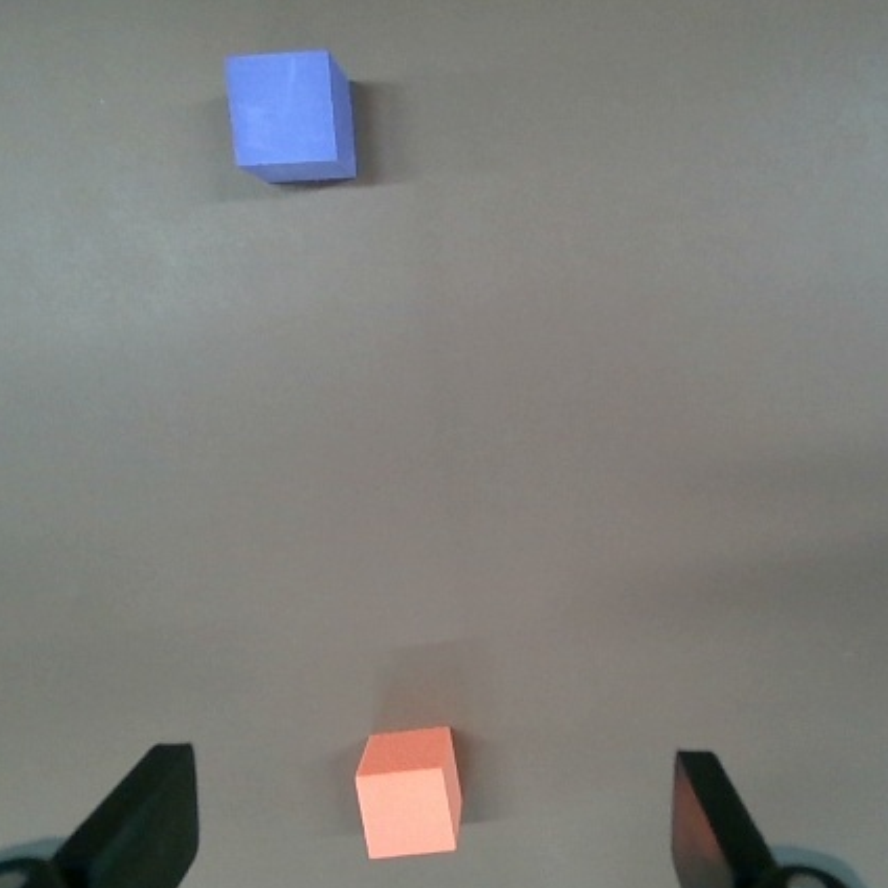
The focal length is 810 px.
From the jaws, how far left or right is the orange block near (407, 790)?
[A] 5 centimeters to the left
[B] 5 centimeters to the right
A
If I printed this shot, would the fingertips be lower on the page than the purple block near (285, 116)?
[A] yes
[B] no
A
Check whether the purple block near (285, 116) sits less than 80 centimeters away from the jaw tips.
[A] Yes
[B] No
A
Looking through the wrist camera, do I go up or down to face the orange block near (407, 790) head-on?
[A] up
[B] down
B
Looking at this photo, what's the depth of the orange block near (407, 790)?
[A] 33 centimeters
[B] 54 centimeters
B
